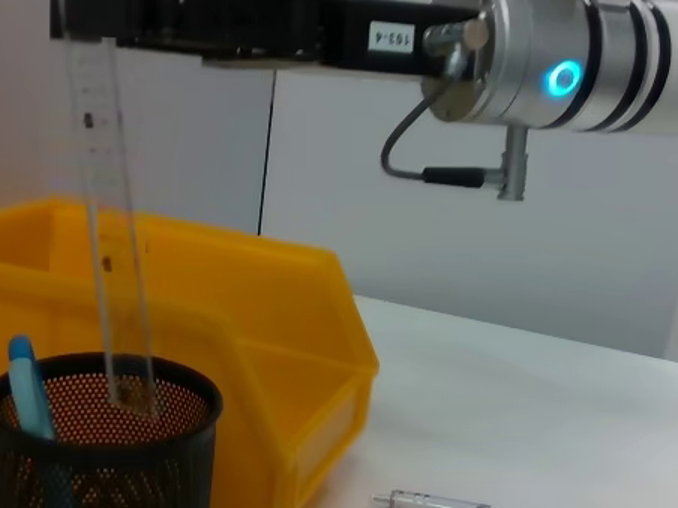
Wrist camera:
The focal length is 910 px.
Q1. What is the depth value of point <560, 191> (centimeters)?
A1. The camera is 84.1 centimeters from point <560, 191>.

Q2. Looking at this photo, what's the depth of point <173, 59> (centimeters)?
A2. Its depth is about 66.6 centimeters.

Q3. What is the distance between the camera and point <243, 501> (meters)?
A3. 0.399 meters from the camera.

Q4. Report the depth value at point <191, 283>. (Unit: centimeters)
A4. 52.6 centimeters, roughly.

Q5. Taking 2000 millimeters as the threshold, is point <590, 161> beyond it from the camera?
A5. no

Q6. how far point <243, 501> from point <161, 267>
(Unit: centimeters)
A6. Best guess: 17.7 centimeters.

